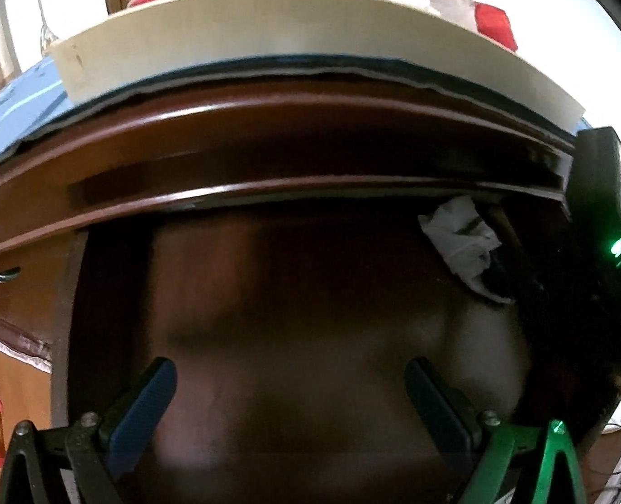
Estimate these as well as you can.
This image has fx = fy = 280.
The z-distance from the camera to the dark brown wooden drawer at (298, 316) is 19 cm.
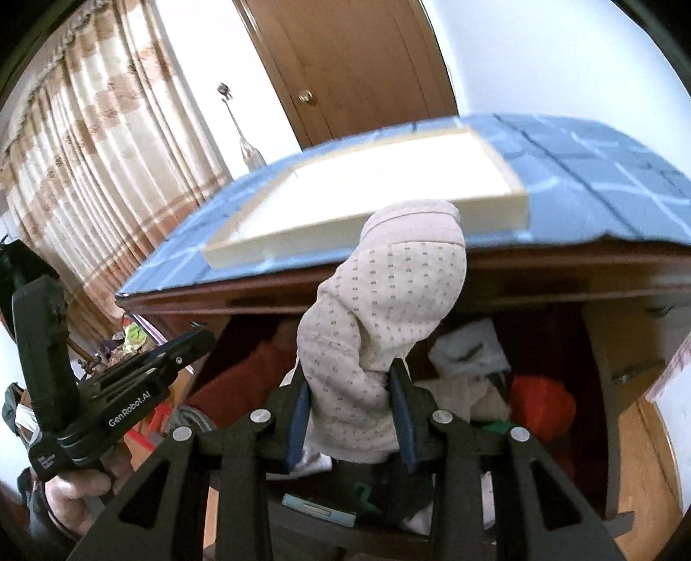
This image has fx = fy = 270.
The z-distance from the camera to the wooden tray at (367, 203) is 28 cm.
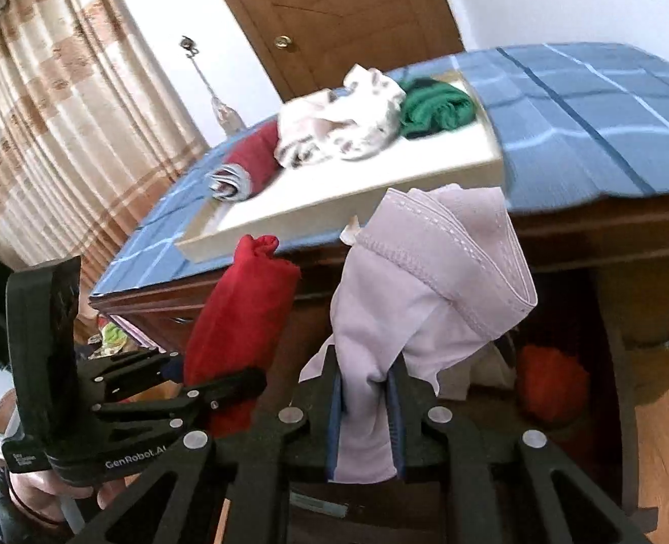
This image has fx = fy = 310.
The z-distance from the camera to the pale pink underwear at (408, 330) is 10 cm.
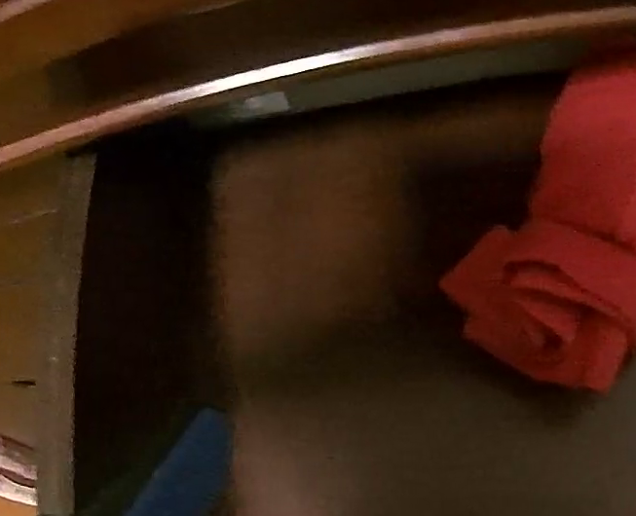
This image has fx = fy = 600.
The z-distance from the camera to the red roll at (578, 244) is 17 cm.
